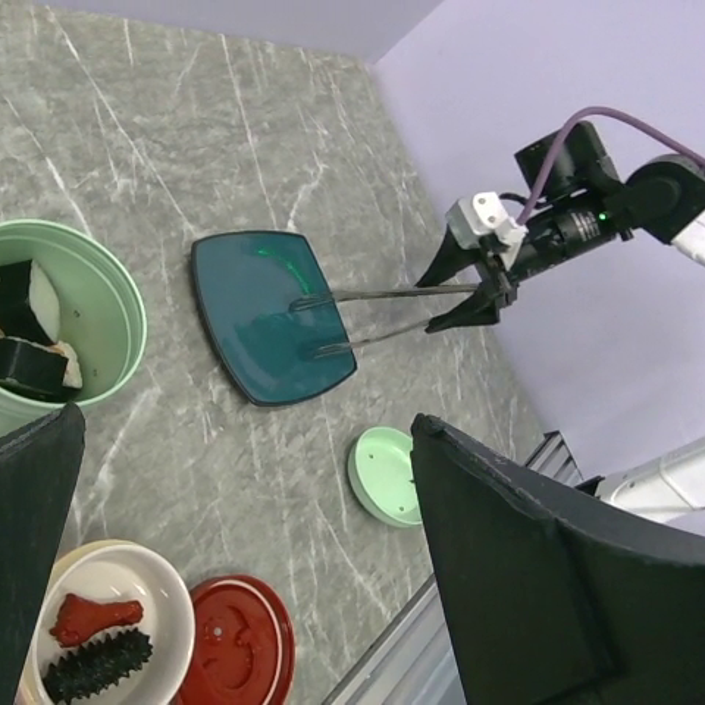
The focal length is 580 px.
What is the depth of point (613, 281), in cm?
85.0
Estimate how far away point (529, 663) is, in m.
0.082
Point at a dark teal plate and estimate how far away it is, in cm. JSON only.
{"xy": [248, 275], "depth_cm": 59.4}
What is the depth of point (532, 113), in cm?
86.1
